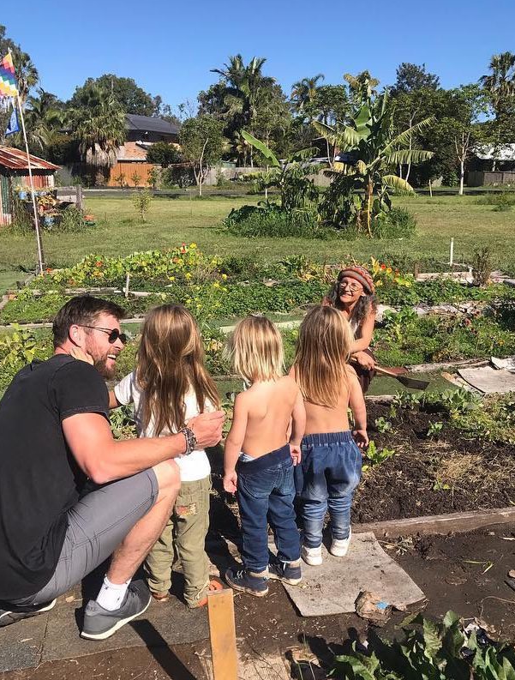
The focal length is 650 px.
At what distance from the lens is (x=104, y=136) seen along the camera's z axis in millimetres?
50046

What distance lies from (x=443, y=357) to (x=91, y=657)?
217 inches

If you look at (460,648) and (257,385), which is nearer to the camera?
(460,648)

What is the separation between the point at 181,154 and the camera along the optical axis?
54578mm

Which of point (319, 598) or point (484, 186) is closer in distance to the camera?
point (319, 598)

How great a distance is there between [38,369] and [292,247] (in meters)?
16.0

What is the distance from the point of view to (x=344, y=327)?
3631 mm

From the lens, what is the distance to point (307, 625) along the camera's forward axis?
10.1ft

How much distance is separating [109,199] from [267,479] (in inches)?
1429

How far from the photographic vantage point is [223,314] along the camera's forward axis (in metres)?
9.46

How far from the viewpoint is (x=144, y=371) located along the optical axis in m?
3.17

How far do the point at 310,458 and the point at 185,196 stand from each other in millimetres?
39455

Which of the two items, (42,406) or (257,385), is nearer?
(42,406)

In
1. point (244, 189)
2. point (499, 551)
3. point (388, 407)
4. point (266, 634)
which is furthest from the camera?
point (244, 189)

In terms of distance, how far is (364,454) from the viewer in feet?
15.6

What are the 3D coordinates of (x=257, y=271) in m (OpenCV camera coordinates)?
(0.00, -1.32, 12.60)

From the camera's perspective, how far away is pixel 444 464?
463 centimetres

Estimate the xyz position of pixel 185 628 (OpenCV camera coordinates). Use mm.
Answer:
(-344, 1376, 3063)

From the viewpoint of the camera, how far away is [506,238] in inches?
804

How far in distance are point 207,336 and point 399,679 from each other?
5641 mm

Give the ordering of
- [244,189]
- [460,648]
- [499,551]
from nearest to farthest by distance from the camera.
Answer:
[460,648] → [499,551] → [244,189]

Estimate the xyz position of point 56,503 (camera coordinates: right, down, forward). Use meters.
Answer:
(-0.86, 0.70, 2.78)

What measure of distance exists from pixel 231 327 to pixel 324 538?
5108mm
